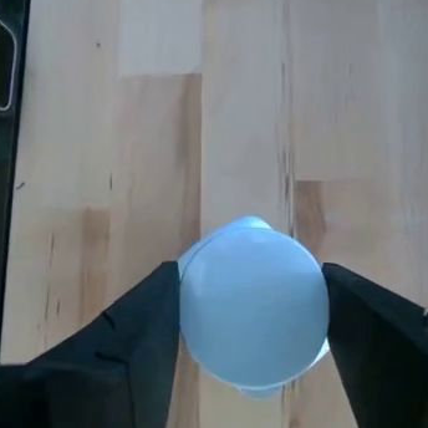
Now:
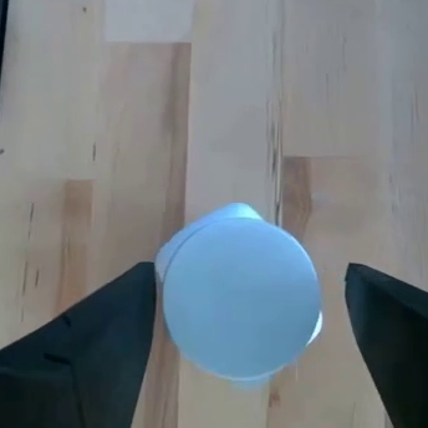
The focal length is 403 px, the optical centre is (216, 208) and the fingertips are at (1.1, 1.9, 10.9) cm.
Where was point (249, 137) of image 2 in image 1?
[261, 163]
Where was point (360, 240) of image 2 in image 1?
[373, 261]
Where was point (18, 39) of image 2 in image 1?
[35, 75]
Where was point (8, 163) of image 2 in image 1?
[29, 194]
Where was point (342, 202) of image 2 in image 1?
[355, 224]
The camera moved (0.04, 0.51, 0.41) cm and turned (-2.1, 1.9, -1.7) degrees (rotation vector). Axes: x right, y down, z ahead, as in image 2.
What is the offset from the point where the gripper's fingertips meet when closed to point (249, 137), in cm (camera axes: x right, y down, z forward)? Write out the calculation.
Same point in image 1: (261, 163)
Lens distortion: small
With the camera's turn undone = (261, 163) rotated by (2.1, -1.9, 1.7) degrees = (249, 149)
Shift in y = 149 - 137 = 12 px
Pixels from centre = 149 - 208 = -59 px
Depth = (focal length · move down - pixels from centre · move ahead) / shift = (403 · 0.51 - (-59) · 0.41) / 12 = (205.53 - (-24.19)) / 12 = 229.72 / 12 = 19.1 cm
Right of the camera = (x - centre x) · depth / focal length = (249 - 216) · 19.1 / 403 = 1.6 cm
Down from the camera = (y - centre y) · depth / focal length = (137 - 208) · 19.1 / 403 = -3.4 cm
Offset = (right, down, depth) - fingertips = (1.6, -3.4, 19.1) - (1.1, 1.9, 10.9) = (0.5, -5.3, 8.2) cm
Would the fingertips close on that exact spot? no
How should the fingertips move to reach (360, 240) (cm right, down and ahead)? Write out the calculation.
Same point in image 1: (373, 261)
Lens distortion: small
With the camera's turn undone = (373, 261) rotated by (2.1, -1.9, 1.7) degrees = (356, 250)
Shift in y = 250 - 240 = 10 px
Pixels from centre = 250 - 208 = 42 px
Depth = (focal length · move down - pixels from centre · move ahead) / shift = (403 · 0.51 - 42 · 0.41) / 10 = (205.53 - 17.22) / 10 = 188.31 / 10 = 18.8 cm
Right of the camera = (x - centre x) · depth / focal length = (360 - 216) · 18.8 / 403 = 6.7 cm
Down from the camera = (y - centre y) · depth / focal length = (240 - 208) · 18.8 / 403 = 1.5 cm
Offset = (right, down, depth) - fingertips = (6.7, 1.5, 18.8) - (1.1, 1.9, 10.9) = (5.6, -0.4, 7.9) cm
Would the fingertips close on that exact spot? no
